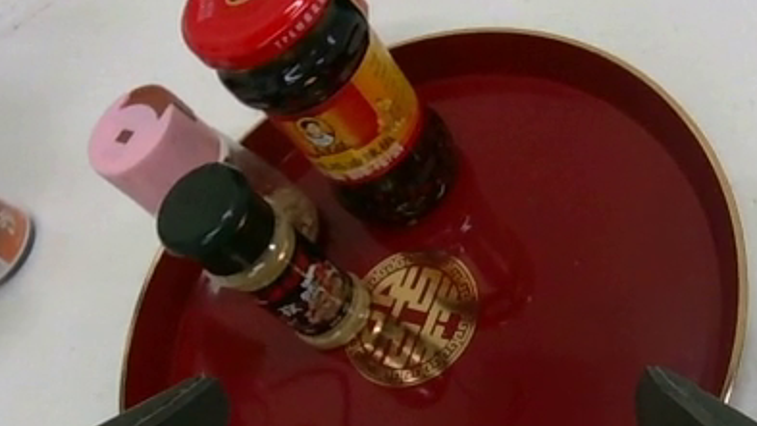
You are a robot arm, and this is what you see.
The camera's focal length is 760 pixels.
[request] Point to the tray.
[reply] (x=605, y=305)
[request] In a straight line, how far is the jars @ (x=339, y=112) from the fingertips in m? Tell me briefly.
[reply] I'd put it at 0.186 m.
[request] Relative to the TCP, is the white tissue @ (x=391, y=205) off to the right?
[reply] No white tissue in view, so I can't say.
